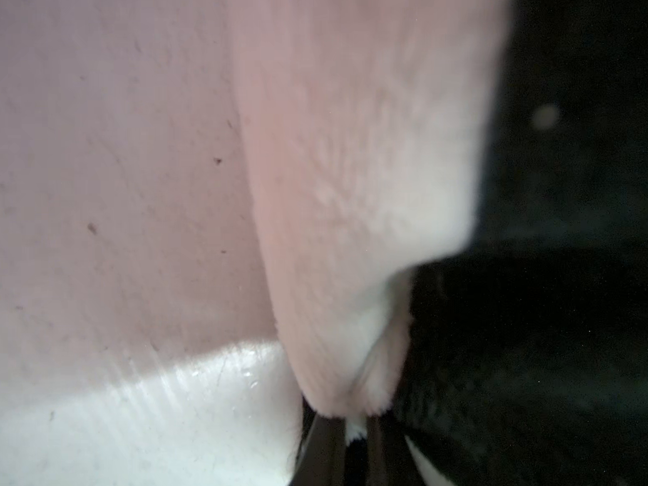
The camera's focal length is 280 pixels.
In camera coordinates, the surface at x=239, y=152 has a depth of 3.1 in.
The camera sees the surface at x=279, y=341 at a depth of 4.0 in.
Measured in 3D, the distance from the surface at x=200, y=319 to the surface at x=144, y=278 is 0.8 in.
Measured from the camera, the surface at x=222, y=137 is 3.0 in away.
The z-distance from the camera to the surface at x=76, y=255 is 3.1 in.
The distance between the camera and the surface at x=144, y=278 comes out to 3.3 in.
